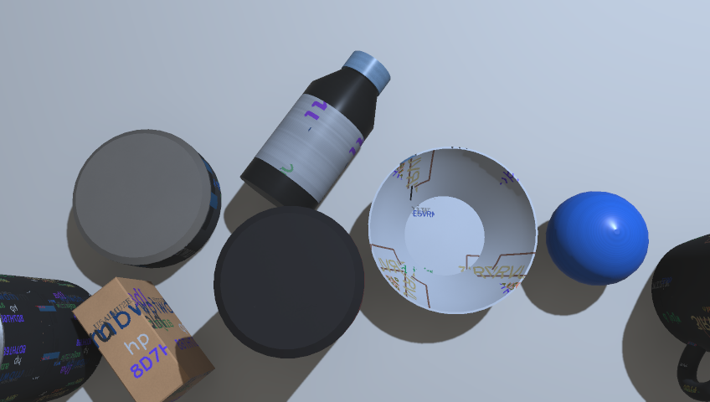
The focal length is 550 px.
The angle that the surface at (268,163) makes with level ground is 23°.
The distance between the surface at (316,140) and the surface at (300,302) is 0.120 m.
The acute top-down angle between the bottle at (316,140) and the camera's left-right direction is 55°.
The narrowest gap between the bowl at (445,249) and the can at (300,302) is 0.009 m.
